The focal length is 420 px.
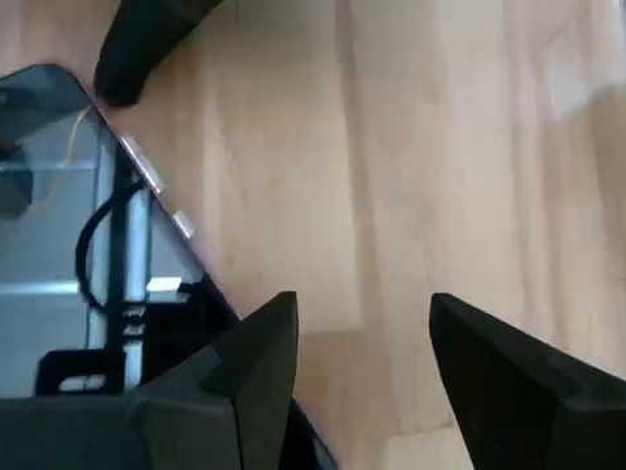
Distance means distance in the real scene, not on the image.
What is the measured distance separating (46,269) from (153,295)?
0.100ft

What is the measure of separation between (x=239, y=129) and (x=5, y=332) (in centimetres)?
9.0

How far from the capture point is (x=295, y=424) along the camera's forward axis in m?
0.129

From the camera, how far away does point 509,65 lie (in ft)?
0.560

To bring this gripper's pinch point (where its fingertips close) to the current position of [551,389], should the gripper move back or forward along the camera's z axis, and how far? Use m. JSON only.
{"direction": "back", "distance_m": 0.051}

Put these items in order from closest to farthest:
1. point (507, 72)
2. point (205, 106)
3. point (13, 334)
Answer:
point (13, 334), point (205, 106), point (507, 72)

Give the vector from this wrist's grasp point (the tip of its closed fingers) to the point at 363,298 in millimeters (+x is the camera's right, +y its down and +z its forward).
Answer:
(2, 1, 32)

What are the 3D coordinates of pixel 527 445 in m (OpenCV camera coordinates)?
(0.034, 0.033, 0.064)

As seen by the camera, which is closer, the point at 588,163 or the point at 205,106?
the point at 205,106

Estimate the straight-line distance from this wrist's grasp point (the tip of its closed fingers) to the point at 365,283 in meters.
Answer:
0.034

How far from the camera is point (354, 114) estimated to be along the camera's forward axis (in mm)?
153

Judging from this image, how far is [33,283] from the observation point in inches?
4.82

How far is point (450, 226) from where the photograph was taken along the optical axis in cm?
15.2

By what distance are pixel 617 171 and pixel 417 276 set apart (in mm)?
104

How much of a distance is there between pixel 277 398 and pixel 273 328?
0.014 m

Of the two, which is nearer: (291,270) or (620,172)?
(291,270)

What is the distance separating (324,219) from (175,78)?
68mm

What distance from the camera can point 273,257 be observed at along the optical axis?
0.138 metres

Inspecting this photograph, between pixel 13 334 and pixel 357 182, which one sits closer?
pixel 13 334

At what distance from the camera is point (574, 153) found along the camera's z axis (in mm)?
170

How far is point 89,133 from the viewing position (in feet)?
0.436

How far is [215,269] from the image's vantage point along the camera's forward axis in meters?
0.133

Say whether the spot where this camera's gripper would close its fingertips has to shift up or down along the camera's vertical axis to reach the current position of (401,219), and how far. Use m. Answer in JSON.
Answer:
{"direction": "up", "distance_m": 0.026}

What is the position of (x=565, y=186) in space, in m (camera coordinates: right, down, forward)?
(0.102, -0.020, 0.166)

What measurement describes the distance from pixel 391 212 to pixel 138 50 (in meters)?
0.094

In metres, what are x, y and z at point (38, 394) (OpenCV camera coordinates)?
(-0.075, 0.044, 0.118)

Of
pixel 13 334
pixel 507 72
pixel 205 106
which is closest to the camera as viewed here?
pixel 13 334
